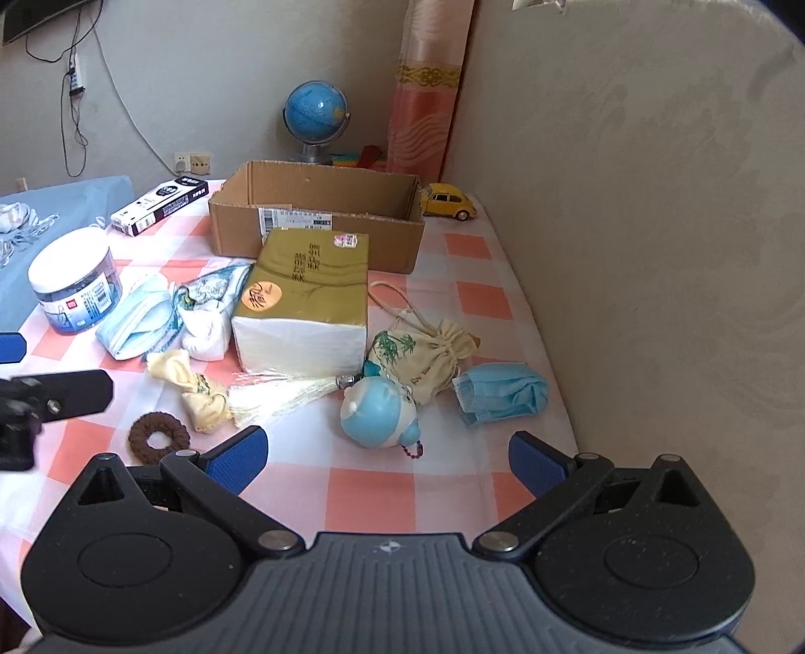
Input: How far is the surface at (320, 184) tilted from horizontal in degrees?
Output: 85
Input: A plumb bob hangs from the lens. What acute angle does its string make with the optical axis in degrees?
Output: 48
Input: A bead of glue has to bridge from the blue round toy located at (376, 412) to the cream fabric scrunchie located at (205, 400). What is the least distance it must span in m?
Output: 0.08
